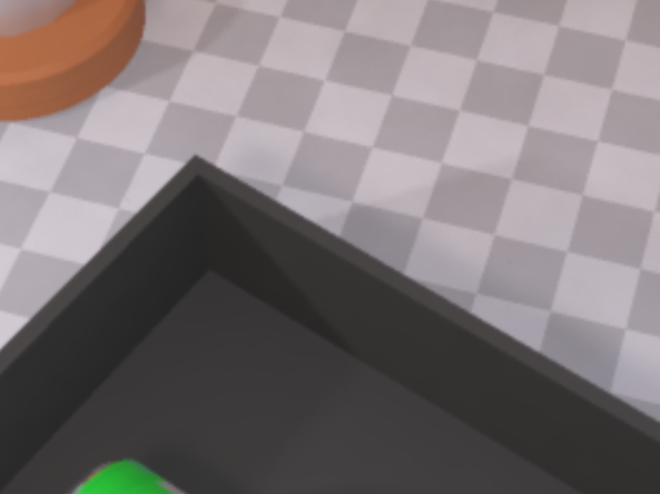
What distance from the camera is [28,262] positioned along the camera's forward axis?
0.835 meters

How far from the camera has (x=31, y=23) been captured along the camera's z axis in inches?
34.31

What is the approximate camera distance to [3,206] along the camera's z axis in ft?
2.803

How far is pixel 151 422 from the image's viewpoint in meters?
0.779

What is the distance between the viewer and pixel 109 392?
78.8 cm

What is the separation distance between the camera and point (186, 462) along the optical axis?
30.18 inches
